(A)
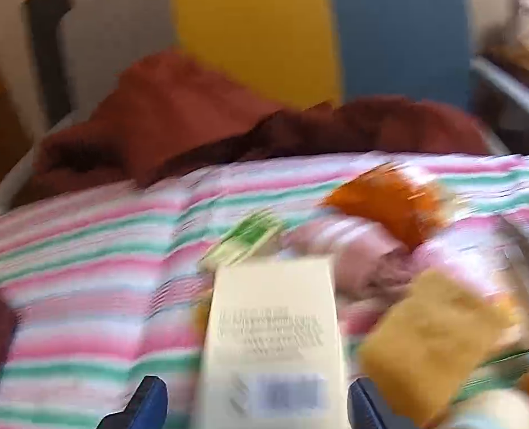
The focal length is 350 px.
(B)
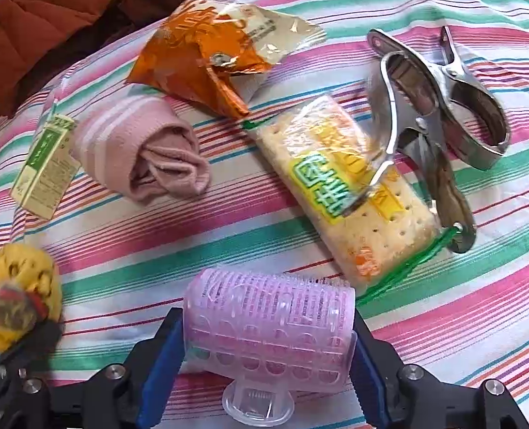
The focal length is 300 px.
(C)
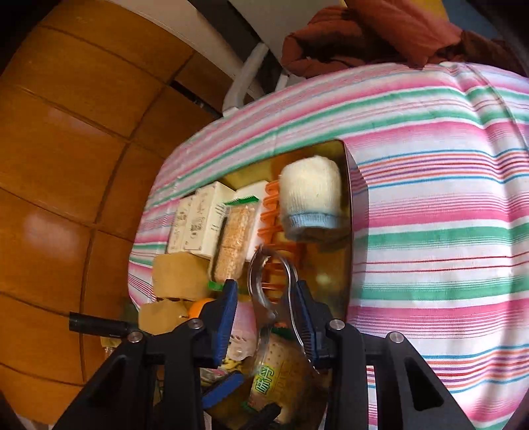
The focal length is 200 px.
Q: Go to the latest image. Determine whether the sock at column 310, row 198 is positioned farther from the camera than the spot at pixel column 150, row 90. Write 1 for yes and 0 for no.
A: 0
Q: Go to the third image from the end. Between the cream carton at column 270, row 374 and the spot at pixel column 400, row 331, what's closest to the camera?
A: the cream carton at column 270, row 374
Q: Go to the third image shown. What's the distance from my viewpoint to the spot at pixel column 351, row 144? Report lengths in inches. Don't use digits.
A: eight inches
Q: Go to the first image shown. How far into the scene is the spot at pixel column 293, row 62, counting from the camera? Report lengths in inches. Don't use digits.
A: thirty-two inches
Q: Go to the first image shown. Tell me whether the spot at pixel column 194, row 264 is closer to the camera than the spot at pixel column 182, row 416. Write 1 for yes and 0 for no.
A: 0
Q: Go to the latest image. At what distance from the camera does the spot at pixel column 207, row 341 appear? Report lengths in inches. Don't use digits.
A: three inches
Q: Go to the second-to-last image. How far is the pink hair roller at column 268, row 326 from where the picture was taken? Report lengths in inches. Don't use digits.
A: four inches
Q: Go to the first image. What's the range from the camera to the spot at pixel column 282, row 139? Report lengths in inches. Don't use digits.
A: nineteen inches
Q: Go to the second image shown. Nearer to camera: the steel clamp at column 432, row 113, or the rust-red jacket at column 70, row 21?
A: the steel clamp
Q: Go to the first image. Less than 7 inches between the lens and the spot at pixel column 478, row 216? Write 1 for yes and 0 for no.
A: 0
